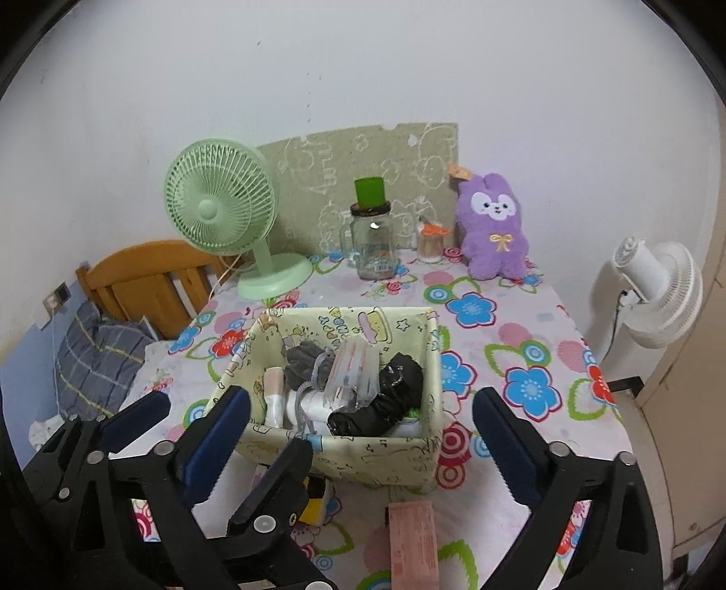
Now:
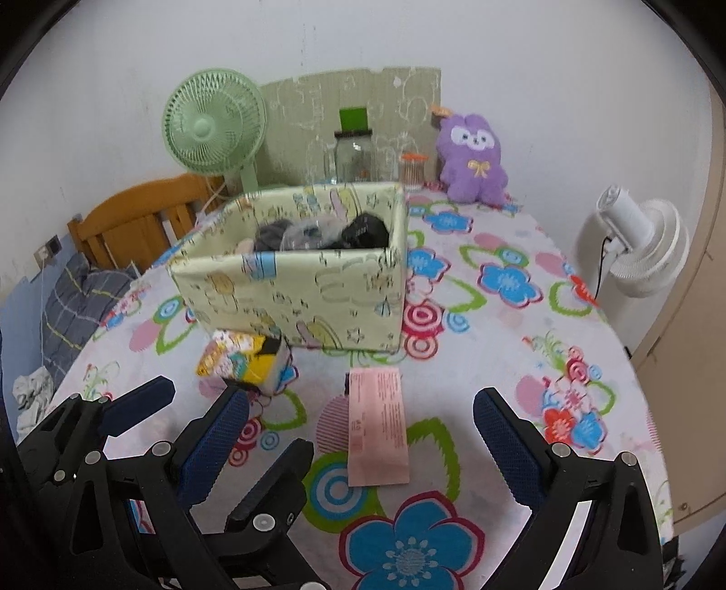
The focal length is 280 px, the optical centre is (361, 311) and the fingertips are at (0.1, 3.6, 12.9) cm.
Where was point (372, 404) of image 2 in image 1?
[410, 536]
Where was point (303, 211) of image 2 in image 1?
[330, 332]
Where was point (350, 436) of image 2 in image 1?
[393, 562]
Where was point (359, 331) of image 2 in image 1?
[397, 477]
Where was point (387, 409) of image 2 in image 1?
[422, 539]
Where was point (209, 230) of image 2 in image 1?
[236, 365]
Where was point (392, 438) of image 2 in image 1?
[426, 562]
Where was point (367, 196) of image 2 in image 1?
[397, 321]
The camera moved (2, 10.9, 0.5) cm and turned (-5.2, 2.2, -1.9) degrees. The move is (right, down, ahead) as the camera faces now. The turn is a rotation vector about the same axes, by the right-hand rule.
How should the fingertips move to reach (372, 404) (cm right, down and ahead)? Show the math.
Same point in image 1: (410, 536)
Lens distortion: too large to triangulate
Estimated depth ≈ 19.1 cm
Right of the camera ≈ 0.8 cm
Down from the camera ≈ 6.7 cm
From the fingertips = (right, down, depth) − fingertips = (0.8, 6.7, 19.1) − (0.1, 3.6, 12.9) = (0.7, 3.1, 6.2) cm
Would closing now pinch that exact spot? no
